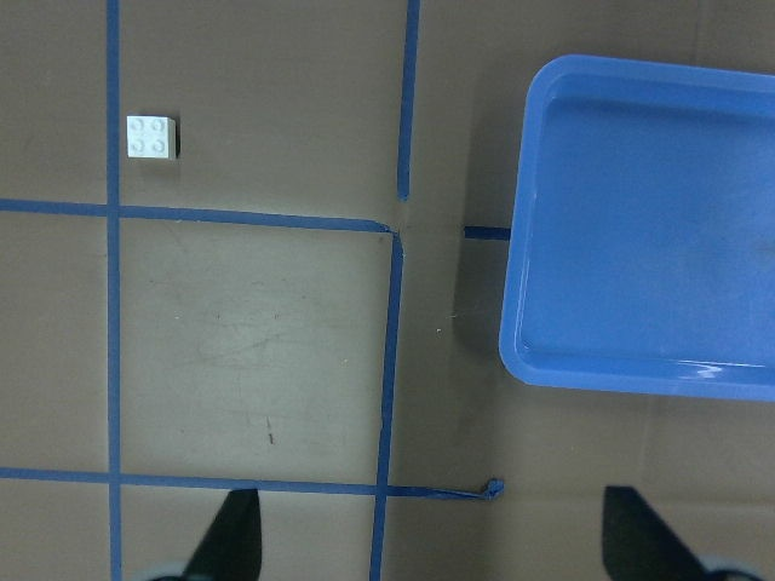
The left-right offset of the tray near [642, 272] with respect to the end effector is 21 cm to the right.
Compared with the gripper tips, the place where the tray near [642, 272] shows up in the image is higher.
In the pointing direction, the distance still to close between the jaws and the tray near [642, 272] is 33 cm.
